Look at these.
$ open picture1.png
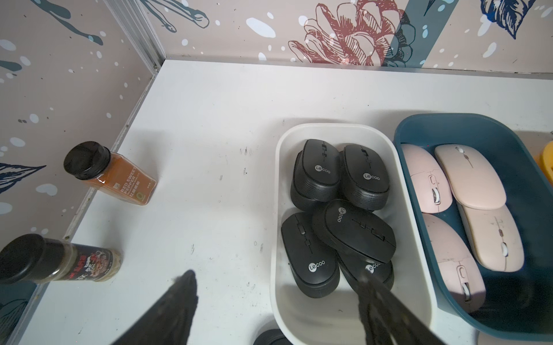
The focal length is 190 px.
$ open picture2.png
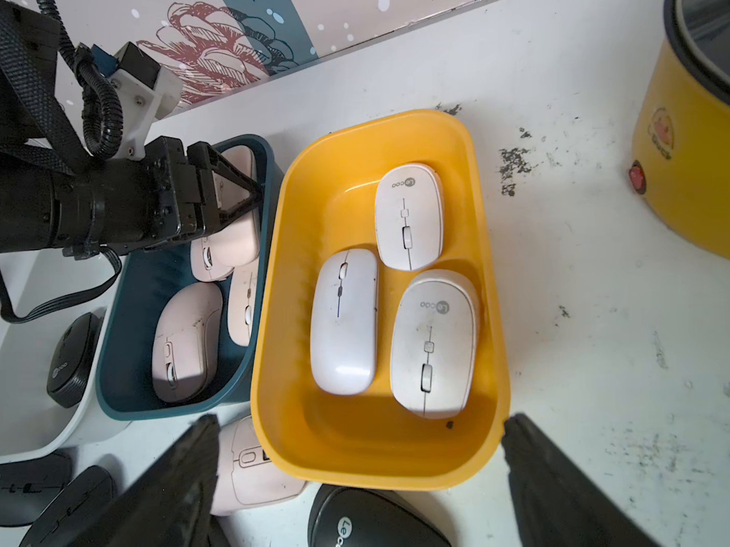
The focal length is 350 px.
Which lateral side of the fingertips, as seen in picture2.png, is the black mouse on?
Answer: left
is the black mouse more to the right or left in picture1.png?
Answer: right
